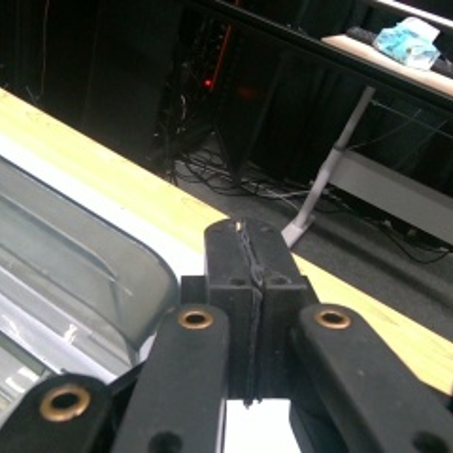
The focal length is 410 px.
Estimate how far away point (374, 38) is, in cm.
112.7
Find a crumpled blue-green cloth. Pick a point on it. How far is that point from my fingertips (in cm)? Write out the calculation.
Where the fingertips would meet: pixel (235, 250), depth ≈ 11.2 cm
Crumpled blue-green cloth: pixel (406, 44), depth ≈ 101.6 cm
Forward = object depth - fingertip depth = 101.6 - 11.2 = 90.4 cm
Right of the fingertips ≈ 49.9 cm
Down from the fingertips ≈ -46.0 cm
Straight-line distance = √(forward² + right² + down²) = √(90.4² + 49.9² + (-46.0)²) = 113.0 cm
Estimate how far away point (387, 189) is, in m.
1.487
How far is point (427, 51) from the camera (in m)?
1.016
